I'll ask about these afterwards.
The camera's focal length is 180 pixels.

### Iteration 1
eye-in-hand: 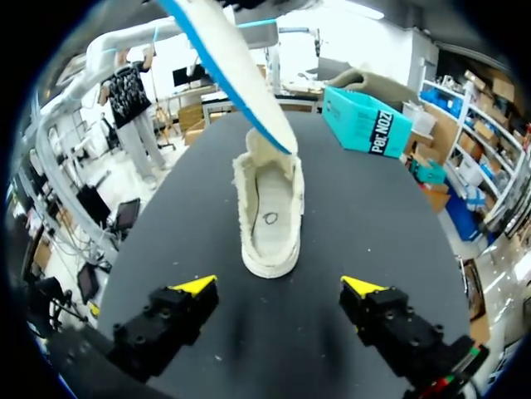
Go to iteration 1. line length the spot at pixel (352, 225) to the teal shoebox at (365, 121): 316 mm
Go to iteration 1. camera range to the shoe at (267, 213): 278 mm

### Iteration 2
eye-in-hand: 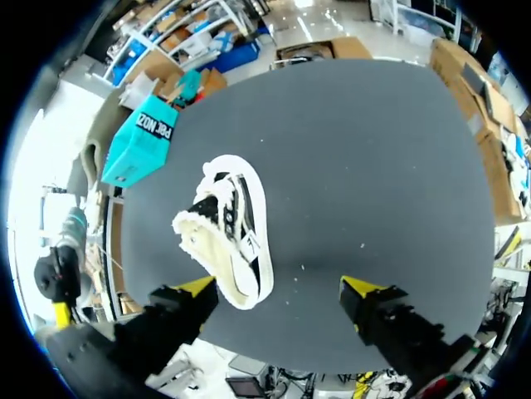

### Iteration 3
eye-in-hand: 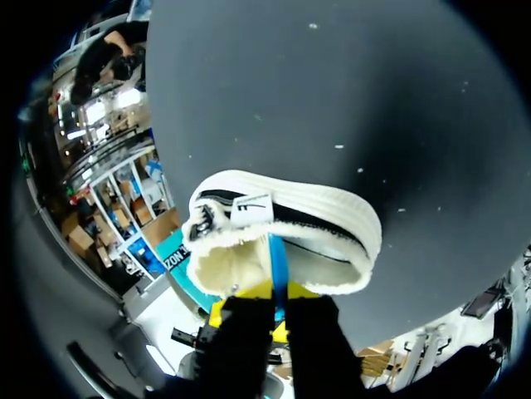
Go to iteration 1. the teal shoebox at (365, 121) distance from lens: 386 mm
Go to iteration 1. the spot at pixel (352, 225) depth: 279 mm
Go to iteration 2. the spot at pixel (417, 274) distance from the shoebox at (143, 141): 686 mm
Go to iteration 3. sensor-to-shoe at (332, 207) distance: 126 mm
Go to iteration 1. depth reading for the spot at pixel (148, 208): 300 mm
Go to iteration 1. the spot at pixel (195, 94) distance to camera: 2437 mm
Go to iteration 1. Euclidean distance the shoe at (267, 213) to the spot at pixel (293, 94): 1365 mm
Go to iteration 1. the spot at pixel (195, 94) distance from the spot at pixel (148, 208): 3303 mm
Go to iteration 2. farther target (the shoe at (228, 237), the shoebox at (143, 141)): the shoebox
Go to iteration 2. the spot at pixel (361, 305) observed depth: 71 mm
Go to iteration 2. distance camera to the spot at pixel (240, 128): 350 mm
